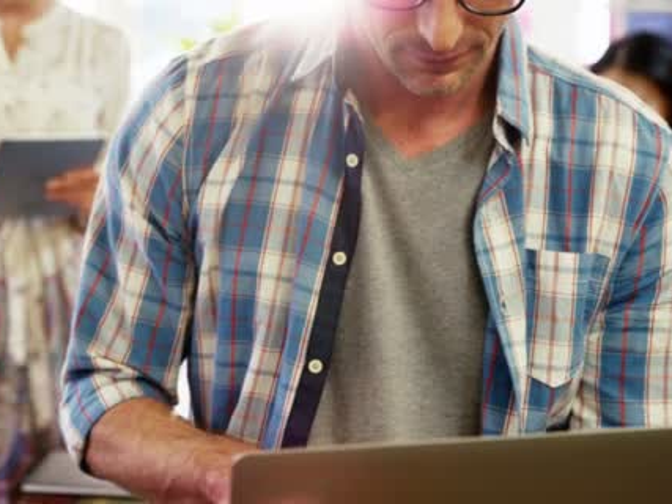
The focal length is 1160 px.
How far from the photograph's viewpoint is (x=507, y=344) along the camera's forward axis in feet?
3.80

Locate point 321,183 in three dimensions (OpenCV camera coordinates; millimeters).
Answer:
(-14, -69, 1170)

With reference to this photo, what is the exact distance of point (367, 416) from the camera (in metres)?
1.17

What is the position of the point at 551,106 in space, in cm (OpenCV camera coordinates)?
(23, -15, 122)

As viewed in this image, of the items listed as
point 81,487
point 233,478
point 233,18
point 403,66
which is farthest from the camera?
point 233,18

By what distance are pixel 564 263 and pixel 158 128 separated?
43 cm

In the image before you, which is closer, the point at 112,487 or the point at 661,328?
the point at 661,328

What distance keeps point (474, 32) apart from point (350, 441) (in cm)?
42

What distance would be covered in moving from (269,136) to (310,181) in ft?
0.21

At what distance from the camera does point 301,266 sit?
3.79ft

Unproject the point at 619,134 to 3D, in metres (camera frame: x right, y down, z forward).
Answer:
(0.29, -0.12, 1.19)

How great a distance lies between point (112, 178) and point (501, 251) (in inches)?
15.8

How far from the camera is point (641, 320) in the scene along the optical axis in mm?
1195

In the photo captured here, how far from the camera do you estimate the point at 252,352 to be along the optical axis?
1173mm

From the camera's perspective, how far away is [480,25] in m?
1.09

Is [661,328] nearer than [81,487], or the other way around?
[661,328]

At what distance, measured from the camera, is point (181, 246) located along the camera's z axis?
1.19 meters

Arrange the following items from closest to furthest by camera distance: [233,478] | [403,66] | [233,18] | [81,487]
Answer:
[233,478], [403,66], [81,487], [233,18]

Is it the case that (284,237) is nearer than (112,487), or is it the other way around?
(284,237)

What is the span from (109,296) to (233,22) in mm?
1723

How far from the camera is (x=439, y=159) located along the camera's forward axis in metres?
1.19

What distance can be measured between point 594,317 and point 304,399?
32 cm

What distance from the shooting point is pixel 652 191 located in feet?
3.88
